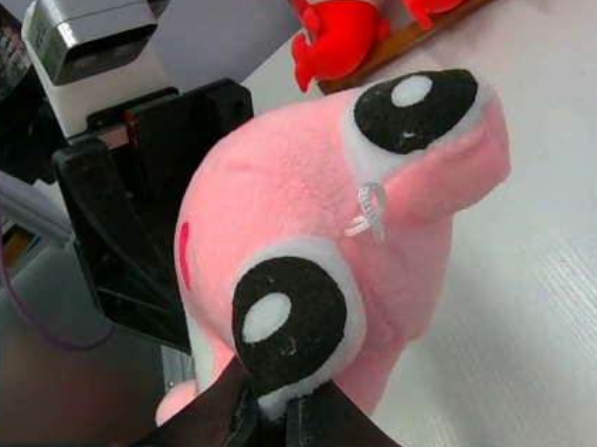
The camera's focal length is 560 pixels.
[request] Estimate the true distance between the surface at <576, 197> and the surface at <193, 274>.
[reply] 37.2 centimetres.
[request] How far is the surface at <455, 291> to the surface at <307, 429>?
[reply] 38.8 centimetres.
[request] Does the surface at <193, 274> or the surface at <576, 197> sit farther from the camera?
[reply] The surface at <576, 197>.
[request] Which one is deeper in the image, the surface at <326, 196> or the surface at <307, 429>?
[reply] The surface at <326, 196>.
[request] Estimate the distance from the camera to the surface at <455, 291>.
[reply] 44.7 centimetres.
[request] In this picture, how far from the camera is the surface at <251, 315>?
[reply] 11.0 centimetres.
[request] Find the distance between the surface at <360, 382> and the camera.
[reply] 13.3 centimetres.
